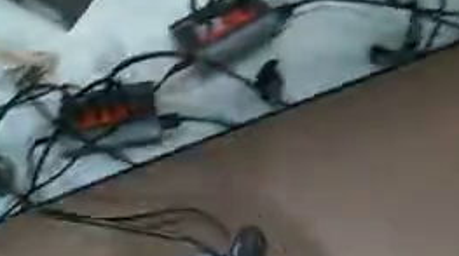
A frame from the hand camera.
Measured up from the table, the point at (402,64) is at 0 millimetres.
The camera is 569 millimetres above the table.
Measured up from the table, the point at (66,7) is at 29 millimetres.
